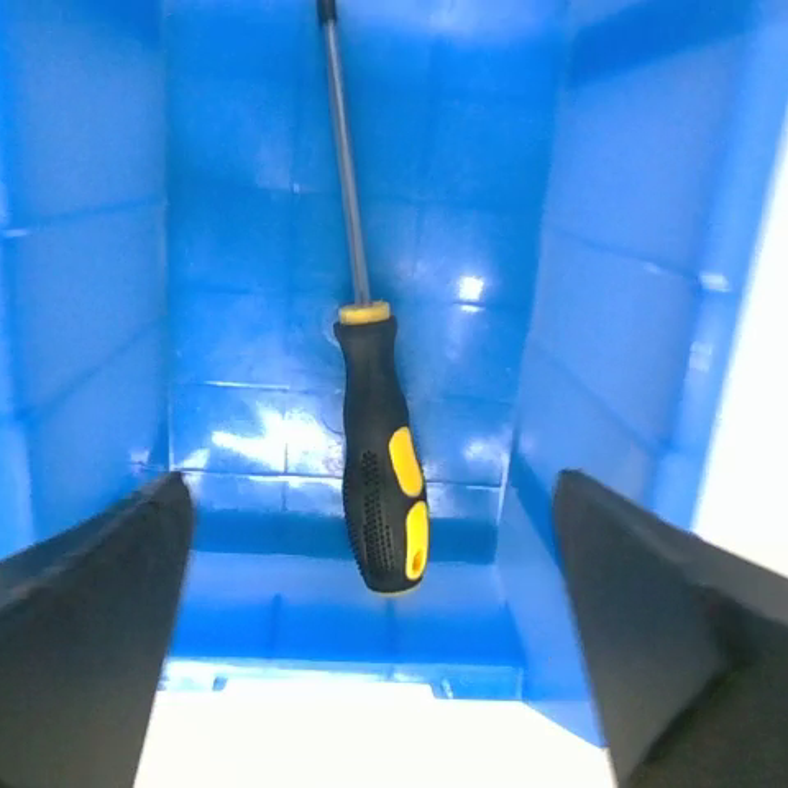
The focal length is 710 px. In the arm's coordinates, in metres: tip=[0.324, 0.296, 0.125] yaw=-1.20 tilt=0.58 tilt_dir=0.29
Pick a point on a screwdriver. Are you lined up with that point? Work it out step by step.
Screwdriver: at (381, 448)
Going straight down, the gripper lands at: (363, 375)
Error right in the image ≈ 0.006 m
Error up in the image ≈ -0.024 m
Image right, in the arm's axes = (cos(yaw), sin(yaw)) = (cos(-1.20), sin(-1.20)) = (0.362, -0.932)
Image up, in the arm's axes = (-sin(yaw), cos(yaw)) = (0.932, 0.362)
Move = error right × image right + error up × image up = 0.006 × (0.362, -0.932) + (-0.024) × (0.932, 0.362) = (-0.020, -0.014) m
Goal = tip + move = (0.324, 0.296) + (-0.020, -0.014) = (0.304, 0.282) m
Distance to move = √((-0.020)² + (-0.014)²) = 0.024 m
Lined up (within 0.02 m)? 0.024 ≥ 0.02, so no
